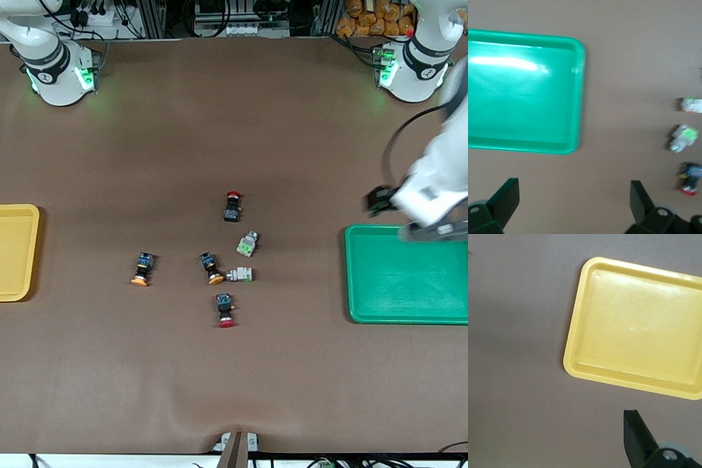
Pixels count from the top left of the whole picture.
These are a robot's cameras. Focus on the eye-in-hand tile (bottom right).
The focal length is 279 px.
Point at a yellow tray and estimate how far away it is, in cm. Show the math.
Pixel: (577, 350)
Opposite edges: (637, 389), (661, 270)
Size in pixels = √((661 − 637)² + (389 − 270)²) = 121 px
True size ≈ 26.1 cm
Depth = focal length × true size / size in pixels = 279 × 26.1 / 121 = 60.2 cm
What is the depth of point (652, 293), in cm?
60.6
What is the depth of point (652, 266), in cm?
60.0
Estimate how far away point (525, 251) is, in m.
0.60
